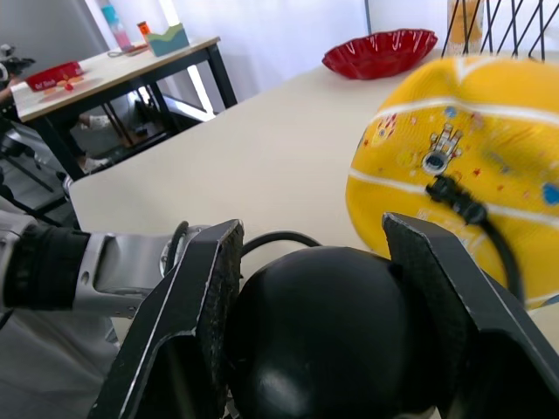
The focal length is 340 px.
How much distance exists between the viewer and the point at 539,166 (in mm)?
192

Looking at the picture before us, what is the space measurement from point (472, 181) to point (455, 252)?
199 mm

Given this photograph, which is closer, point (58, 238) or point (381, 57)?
point (58, 238)

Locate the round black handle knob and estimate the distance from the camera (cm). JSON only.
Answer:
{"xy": [323, 332], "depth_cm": 6.7}

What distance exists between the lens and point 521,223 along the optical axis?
7.95 inches

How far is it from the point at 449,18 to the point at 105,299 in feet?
2.180

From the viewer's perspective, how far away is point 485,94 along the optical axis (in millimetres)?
204

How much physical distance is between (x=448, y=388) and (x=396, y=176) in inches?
8.50

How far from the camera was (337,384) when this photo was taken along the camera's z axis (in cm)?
6.1

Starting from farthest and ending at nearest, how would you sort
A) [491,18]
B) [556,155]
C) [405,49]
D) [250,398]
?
1. [405,49]
2. [491,18]
3. [556,155]
4. [250,398]

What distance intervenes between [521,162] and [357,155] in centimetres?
11.2

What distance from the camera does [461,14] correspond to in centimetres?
55.7

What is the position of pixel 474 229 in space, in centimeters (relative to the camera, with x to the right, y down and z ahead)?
(12.8, 1.5, 22.3)

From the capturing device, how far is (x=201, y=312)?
60 millimetres

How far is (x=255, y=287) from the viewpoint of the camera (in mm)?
81

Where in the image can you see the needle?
(447,187)

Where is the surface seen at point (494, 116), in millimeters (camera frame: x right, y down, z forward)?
(127, -53, 200)

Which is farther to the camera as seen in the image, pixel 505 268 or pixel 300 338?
pixel 505 268

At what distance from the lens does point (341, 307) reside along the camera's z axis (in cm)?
7.0
